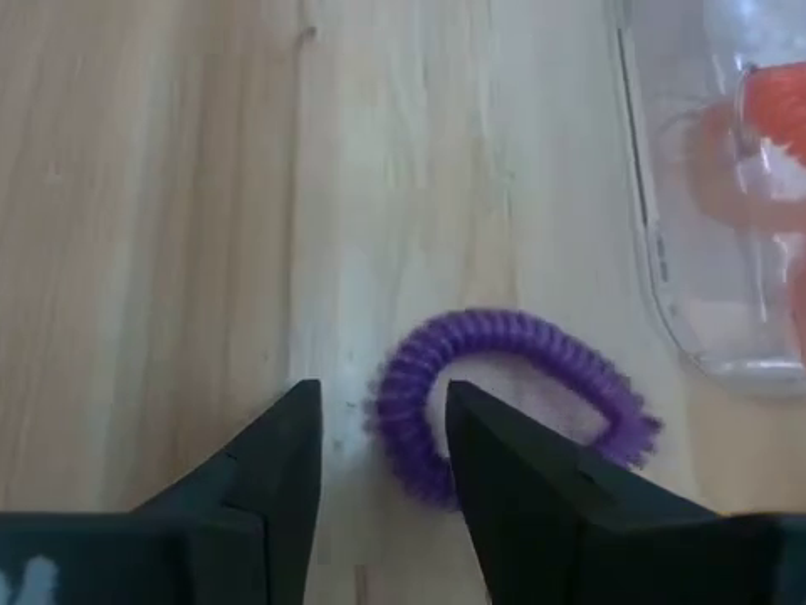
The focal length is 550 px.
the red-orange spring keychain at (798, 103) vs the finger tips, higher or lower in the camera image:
higher
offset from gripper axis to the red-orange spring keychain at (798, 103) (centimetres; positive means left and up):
[-12.1, 5.6]
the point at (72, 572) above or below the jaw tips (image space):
below
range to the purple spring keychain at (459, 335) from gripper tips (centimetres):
2.0
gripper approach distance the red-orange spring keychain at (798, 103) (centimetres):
6.8
